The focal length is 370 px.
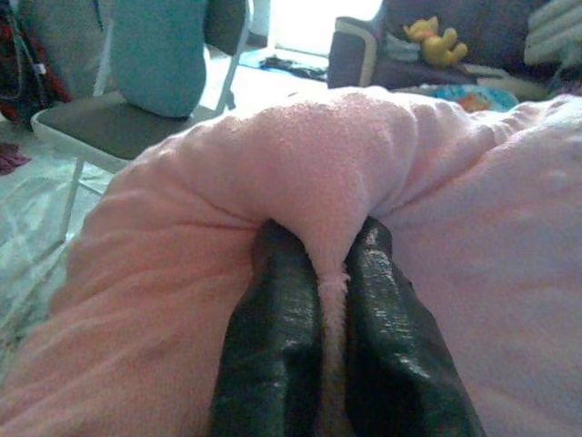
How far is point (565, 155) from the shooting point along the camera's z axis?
11.1 centimetres

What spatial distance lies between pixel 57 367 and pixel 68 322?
0.042 feet

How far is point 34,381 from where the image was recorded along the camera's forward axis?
8.4cm

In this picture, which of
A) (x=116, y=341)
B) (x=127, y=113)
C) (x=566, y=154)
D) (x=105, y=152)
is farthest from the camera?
(x=127, y=113)

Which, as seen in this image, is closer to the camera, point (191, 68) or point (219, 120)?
point (219, 120)

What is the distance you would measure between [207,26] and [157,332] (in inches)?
35.94

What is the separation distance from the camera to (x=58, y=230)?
3.623ft

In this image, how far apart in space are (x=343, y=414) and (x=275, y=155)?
2.20 inches

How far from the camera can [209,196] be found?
0.359 ft

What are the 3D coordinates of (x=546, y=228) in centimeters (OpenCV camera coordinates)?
(6.8, 0.3, 10.0)

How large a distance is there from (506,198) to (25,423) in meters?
0.13

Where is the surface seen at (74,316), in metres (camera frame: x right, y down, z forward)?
(-0.058, 0.025, 0.096)

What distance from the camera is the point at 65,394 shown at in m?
0.08

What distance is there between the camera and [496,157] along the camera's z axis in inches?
4.42

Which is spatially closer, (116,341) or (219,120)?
(116,341)

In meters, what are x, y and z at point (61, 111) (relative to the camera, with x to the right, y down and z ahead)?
(-0.557, -0.255, 0.873)

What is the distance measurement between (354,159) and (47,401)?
0.278ft

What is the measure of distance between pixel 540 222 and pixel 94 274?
129mm

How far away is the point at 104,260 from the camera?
112 millimetres

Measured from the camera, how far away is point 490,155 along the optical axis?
0.373ft

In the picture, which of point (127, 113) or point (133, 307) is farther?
point (127, 113)

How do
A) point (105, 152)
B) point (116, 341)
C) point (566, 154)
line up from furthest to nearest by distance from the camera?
point (105, 152)
point (566, 154)
point (116, 341)

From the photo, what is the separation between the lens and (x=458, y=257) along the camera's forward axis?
0.10 meters
